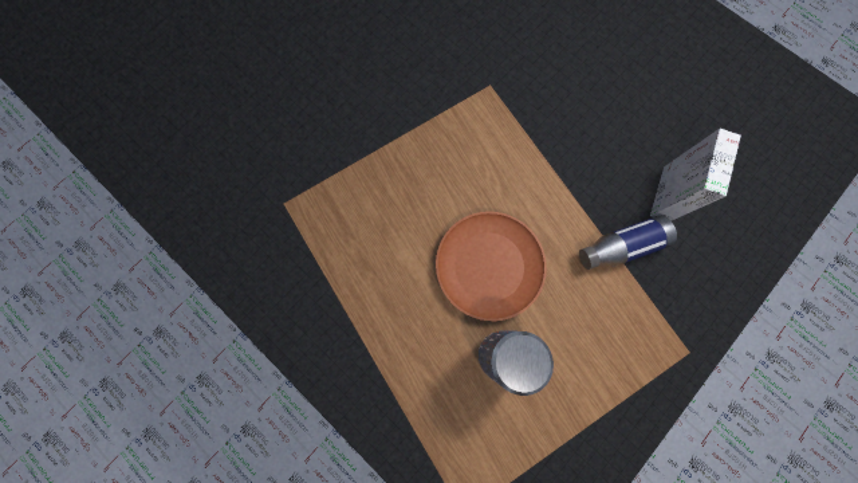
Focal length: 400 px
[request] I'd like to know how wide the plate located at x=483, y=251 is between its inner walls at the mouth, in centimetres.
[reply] 14.6 cm
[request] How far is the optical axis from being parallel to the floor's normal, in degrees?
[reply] 13 deg
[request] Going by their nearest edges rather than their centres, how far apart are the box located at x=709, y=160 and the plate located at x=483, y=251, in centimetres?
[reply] 17.3 cm
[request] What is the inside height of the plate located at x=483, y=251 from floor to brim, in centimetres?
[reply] 1.6 cm
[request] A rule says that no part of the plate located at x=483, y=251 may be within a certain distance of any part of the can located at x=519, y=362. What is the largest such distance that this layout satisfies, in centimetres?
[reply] 1.4 cm
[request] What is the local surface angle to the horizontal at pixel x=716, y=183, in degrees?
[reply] 1 deg
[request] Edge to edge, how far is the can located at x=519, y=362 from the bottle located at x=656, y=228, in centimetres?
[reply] 13.2 cm
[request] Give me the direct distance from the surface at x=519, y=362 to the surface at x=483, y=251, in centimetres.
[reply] 18.7 cm
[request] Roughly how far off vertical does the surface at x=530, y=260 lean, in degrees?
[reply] 66 deg
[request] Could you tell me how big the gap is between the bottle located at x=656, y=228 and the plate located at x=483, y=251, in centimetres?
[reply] 4.8 cm
